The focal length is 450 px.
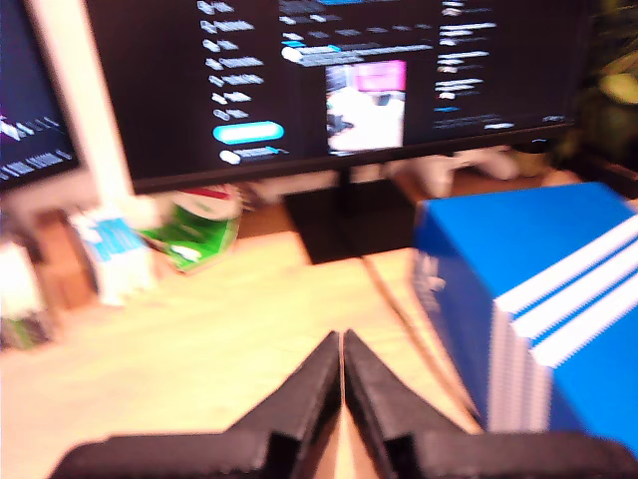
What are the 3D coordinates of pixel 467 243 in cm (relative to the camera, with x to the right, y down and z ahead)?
(12.1, -0.4, 39.8)

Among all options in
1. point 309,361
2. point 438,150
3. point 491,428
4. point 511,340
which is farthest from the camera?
point 438,150

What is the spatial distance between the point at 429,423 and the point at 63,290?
493 millimetres

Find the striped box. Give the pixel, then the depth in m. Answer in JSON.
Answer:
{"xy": [538, 289], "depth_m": 0.346}

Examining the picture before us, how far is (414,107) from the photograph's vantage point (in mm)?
525

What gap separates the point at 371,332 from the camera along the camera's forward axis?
0.467 meters

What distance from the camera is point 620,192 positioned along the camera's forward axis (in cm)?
69.2

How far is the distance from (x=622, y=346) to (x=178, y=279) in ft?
1.457

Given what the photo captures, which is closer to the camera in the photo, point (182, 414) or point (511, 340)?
point (511, 340)

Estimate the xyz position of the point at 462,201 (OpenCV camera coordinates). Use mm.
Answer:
(134, -49, 460)

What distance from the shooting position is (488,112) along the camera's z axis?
55.5 cm

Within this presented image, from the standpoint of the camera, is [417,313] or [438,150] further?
[438,150]

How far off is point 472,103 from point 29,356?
551mm

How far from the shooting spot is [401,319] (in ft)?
1.581

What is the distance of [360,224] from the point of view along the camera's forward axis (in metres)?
0.626

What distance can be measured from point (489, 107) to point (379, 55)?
16.1 cm

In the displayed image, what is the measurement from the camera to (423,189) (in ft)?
2.338

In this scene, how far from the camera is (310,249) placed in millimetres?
577
